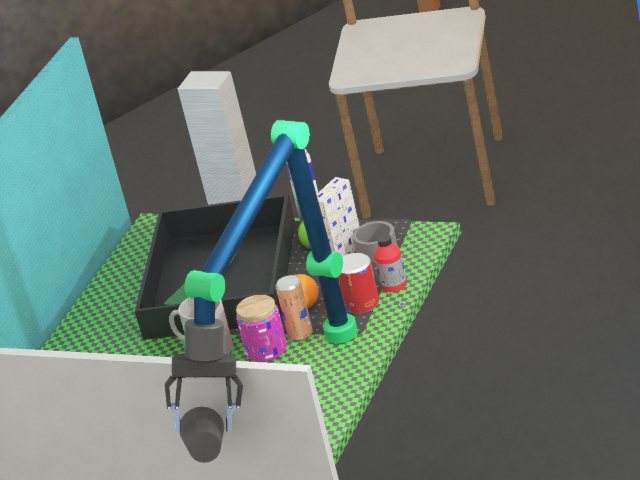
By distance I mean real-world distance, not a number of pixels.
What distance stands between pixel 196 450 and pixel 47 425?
44.8cm

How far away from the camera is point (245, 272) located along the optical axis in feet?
16.783

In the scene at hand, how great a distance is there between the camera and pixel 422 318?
6.527 m

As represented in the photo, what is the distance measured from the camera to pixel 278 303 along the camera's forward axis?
4935 millimetres

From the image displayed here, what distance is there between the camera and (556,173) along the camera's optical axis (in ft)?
23.095

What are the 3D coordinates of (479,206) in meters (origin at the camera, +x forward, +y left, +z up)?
(6.968, -0.477, 0.100)

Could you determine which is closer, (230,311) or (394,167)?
(230,311)

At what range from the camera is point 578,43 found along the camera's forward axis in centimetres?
770.4

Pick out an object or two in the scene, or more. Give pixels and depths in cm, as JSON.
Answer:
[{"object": "cup", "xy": [202, 433], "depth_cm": 435.7}, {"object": "can", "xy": [358, 284], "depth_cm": 485.0}]

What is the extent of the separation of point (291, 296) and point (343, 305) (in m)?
0.108

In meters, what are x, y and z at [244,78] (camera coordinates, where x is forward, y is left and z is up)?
(7.969, 0.258, 0.552)

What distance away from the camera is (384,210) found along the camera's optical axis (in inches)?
277.83

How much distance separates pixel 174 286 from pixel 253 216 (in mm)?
727

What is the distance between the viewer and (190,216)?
5.262m

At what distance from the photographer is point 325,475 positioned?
4.486 m

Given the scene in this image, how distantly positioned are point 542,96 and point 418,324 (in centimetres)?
125.3

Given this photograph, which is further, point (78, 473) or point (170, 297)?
point (170, 297)

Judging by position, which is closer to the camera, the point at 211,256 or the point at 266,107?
the point at 211,256
